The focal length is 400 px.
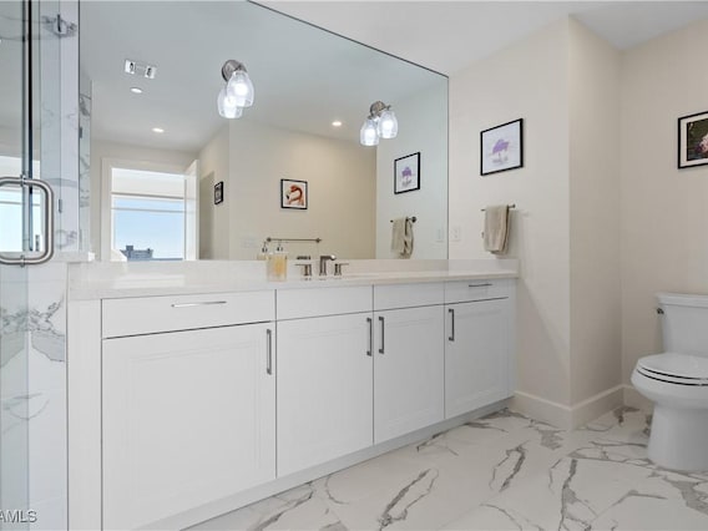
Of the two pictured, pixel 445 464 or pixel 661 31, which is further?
pixel 661 31

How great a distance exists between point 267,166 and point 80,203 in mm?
898

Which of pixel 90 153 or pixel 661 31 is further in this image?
pixel 661 31

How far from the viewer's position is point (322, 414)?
1695 mm

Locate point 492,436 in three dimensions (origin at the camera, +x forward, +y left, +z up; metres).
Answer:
(2.18, -0.76, -0.94)

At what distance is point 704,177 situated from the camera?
2.29 meters

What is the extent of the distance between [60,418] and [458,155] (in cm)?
270

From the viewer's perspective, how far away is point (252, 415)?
1514 millimetres

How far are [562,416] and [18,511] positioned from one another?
246 centimetres

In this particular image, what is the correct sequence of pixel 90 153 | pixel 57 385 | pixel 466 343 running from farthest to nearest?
pixel 466 343, pixel 90 153, pixel 57 385

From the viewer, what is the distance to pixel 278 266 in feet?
6.47

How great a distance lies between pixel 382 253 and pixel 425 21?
1.39 m

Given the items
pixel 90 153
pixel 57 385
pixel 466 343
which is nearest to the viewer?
pixel 57 385

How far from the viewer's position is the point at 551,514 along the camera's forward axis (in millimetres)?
1507

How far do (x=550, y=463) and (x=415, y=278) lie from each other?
42.2 inches

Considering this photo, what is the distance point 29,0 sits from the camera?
4.00 feet

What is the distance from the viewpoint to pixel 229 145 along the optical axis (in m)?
2.03

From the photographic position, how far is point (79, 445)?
121cm

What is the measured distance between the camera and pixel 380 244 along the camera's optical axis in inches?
103

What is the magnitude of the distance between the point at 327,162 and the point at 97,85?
1.18 m

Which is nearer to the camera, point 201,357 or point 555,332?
point 201,357

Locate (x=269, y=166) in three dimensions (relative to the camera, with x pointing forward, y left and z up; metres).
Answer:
(2.16, 0.46, 0.54)

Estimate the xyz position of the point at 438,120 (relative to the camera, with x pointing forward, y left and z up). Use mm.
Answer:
(2934, -618, 1069)
